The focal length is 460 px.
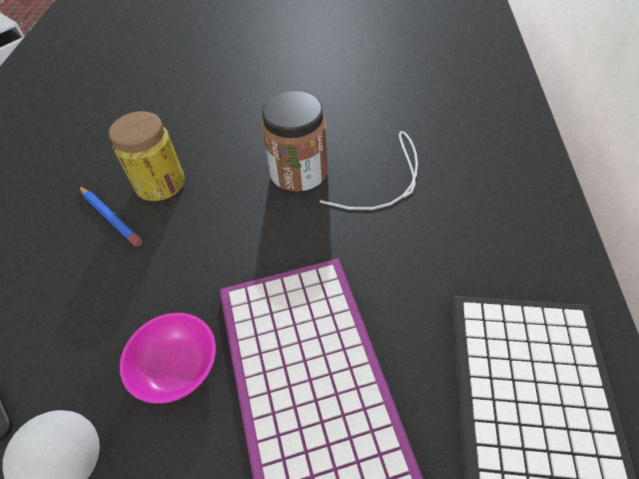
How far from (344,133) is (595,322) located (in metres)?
0.38

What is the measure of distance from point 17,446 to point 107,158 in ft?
1.30

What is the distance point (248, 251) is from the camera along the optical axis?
1.717ft

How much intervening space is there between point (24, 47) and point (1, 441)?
703 millimetres

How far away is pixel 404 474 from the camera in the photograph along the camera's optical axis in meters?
0.37

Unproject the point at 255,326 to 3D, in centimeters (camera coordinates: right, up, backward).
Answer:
(-6.3, -8.5, -45.1)

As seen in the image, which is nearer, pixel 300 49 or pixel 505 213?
pixel 505 213

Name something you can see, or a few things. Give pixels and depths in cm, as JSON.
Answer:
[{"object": "pencil", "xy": [112, 217], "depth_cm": 55.0}, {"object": "bowl", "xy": [168, 358], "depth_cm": 44.5}, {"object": "jar", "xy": [147, 155], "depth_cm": 51.6}]

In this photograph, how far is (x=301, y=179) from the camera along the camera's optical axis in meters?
0.55

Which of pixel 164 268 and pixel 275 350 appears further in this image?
pixel 164 268

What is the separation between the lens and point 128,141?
50.2 centimetres

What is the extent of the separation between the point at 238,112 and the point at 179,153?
112 millimetres

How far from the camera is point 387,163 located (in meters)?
0.60

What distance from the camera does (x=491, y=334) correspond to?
0.43m

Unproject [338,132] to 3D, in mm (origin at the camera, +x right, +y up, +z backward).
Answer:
(26, 149, -642)

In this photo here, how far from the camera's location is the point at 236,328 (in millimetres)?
447

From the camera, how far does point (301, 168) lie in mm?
540

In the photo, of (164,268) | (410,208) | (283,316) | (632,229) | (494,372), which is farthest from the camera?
(632,229)
